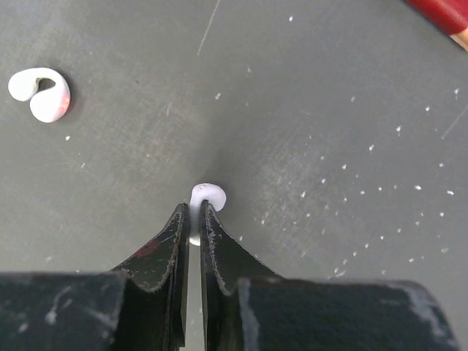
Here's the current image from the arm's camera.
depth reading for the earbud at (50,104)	5.9 inches
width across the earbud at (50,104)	0.8 inches
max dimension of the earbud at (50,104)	1.1 inches
